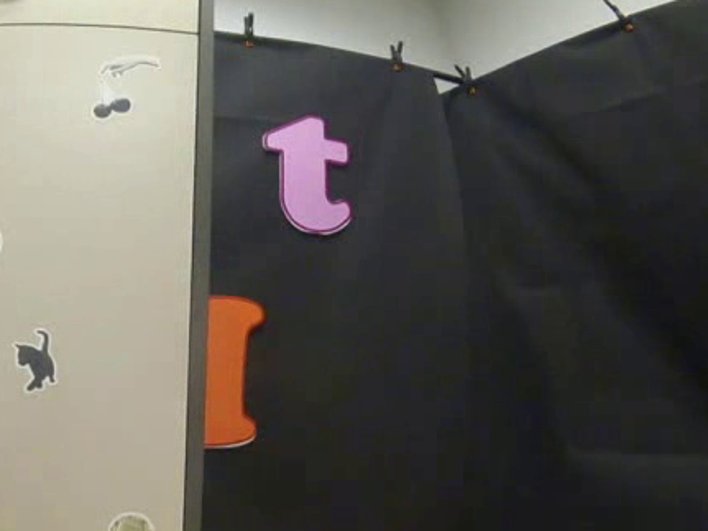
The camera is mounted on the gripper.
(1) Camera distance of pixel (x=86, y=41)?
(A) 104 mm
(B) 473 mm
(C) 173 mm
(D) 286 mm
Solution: (B)
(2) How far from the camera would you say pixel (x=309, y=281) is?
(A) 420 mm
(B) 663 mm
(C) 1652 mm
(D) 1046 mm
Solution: (D)
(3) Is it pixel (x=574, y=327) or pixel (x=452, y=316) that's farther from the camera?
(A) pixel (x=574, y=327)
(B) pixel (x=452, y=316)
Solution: (B)
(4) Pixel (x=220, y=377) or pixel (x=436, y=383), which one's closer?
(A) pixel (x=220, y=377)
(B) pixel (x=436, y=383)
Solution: (A)
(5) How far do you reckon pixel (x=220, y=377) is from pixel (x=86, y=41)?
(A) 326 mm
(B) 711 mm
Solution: (B)
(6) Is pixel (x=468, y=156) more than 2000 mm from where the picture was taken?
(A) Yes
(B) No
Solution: (B)
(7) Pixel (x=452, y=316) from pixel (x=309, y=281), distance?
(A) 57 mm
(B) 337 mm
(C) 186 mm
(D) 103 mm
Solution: (B)
